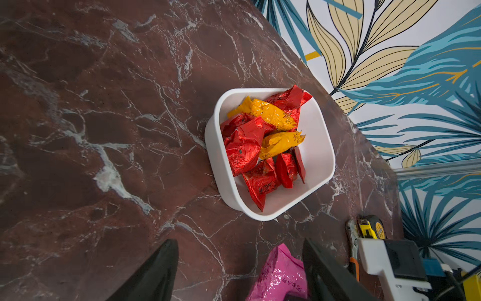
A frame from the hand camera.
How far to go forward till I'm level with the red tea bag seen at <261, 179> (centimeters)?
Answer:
14.1 cm.
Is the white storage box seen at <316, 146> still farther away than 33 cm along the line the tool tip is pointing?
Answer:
No.
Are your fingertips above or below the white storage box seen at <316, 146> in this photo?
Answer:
Below.
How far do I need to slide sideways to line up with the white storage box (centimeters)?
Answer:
Right by 15.3 cm.
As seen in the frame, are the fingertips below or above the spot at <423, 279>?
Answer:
Above.
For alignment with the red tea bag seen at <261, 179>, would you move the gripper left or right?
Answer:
Right.
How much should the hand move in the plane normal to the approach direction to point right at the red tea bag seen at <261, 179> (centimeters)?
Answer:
Right by 3.2 cm, down by 6.0 cm.
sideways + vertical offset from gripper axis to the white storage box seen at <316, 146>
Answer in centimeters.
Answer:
Right by 15.3 cm, down by 5.9 cm.
